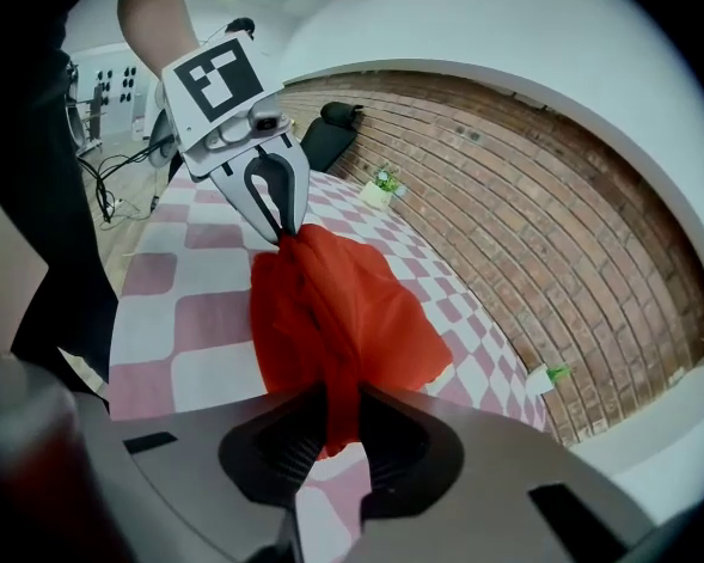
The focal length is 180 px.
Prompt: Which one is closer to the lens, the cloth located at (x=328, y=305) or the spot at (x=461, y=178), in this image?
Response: The cloth located at (x=328, y=305)

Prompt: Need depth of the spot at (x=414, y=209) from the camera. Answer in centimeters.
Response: 73.6 cm

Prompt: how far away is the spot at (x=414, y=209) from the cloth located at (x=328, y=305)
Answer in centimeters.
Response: 74.3 cm

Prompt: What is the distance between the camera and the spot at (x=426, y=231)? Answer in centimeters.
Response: 70.1 cm

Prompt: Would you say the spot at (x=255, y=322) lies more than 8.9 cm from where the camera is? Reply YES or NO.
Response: YES

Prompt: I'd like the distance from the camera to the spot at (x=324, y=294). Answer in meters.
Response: 0.136 m

